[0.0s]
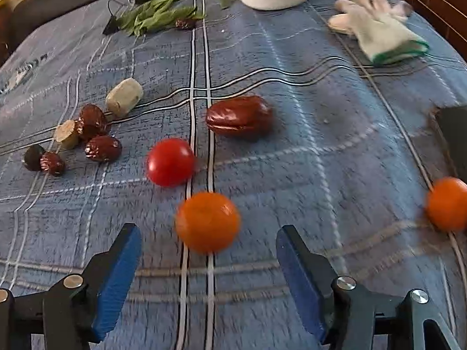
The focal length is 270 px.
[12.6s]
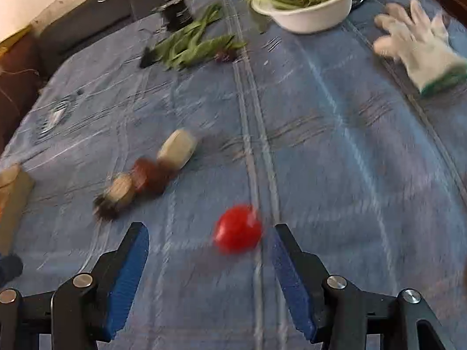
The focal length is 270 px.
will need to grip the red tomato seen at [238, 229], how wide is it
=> 3.0 centimetres
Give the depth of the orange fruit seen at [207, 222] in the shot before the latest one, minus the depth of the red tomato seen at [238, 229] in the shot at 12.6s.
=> -3.3 centimetres
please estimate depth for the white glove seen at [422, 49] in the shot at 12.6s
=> 18.2 centimetres
